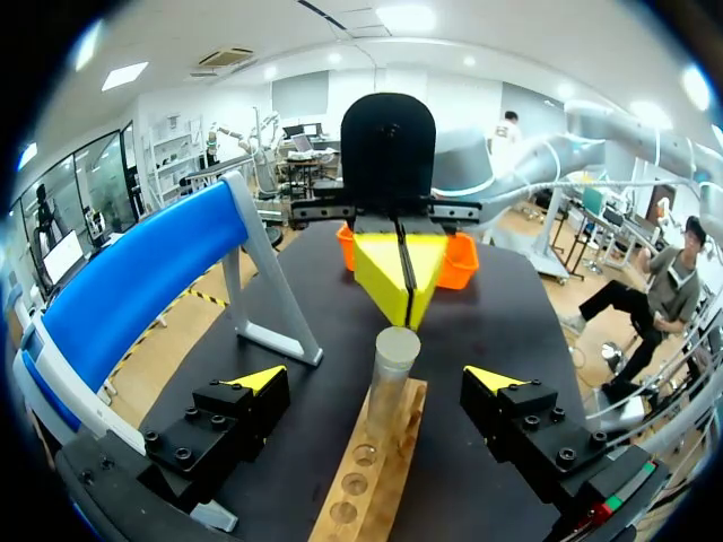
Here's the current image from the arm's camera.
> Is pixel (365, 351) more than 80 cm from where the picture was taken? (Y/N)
N
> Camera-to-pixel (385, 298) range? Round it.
About 10 cm
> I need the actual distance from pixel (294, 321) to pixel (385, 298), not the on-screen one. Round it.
About 23 cm
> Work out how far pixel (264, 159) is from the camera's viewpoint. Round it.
About 228 cm
